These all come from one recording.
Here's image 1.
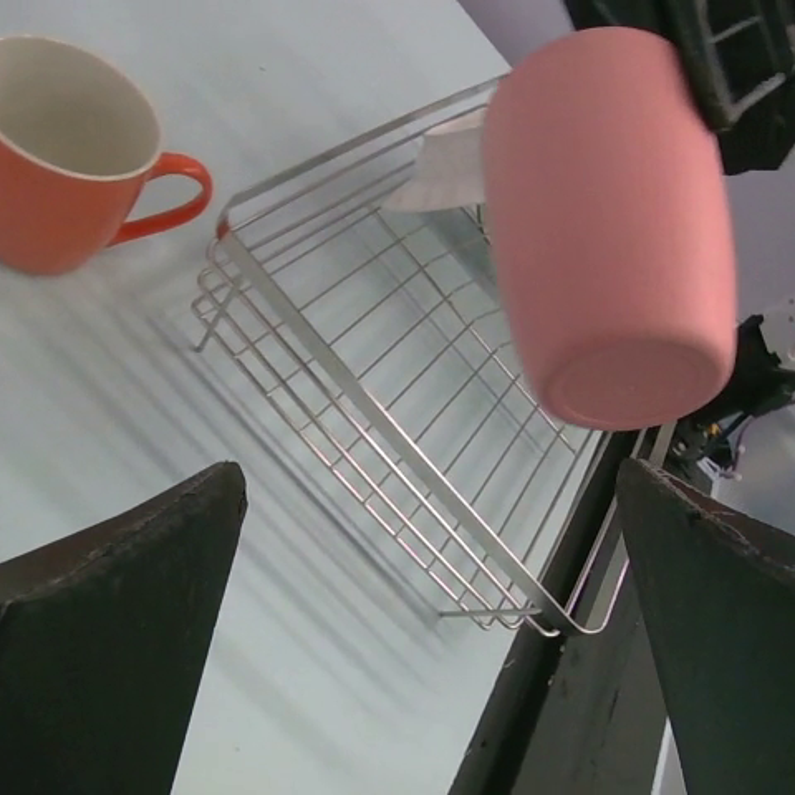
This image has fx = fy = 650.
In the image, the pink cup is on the right.
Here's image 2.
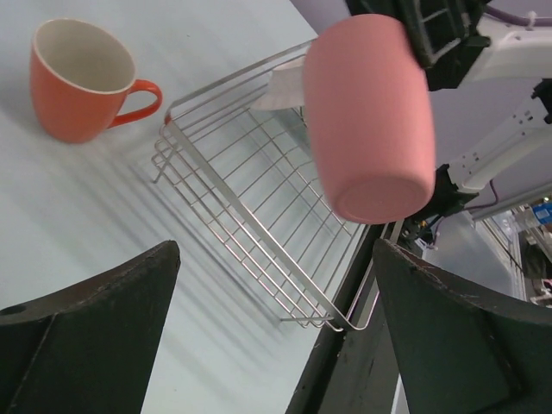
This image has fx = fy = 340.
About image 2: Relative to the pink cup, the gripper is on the left.
